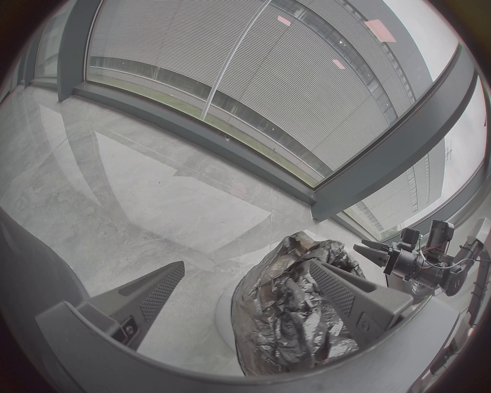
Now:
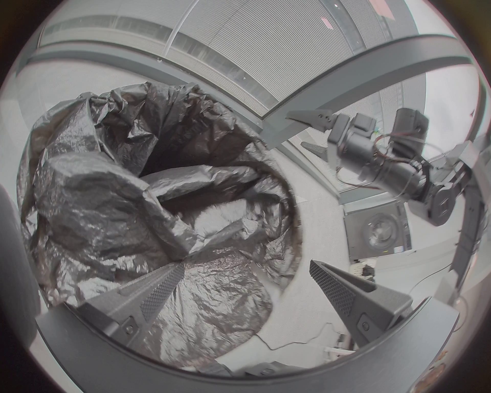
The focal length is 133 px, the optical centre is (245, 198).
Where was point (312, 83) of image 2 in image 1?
[360, 158]
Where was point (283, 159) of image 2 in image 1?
[332, 226]
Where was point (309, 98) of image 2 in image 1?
[360, 175]
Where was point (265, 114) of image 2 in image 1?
[316, 185]
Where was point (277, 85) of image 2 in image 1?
[330, 163]
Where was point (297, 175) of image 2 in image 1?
[345, 238]
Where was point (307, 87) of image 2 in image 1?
[356, 163]
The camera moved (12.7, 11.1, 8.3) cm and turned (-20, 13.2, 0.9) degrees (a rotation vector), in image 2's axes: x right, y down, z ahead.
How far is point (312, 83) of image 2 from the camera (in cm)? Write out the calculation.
Same point in image 1: (360, 158)
Lens distortion: too large to triangulate
Estimated depth ≈ 39.6 cm
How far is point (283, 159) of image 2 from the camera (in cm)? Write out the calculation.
Same point in image 1: (332, 226)
Lens distortion: too large to triangulate
Estimated depth ≈ 71.7 cm
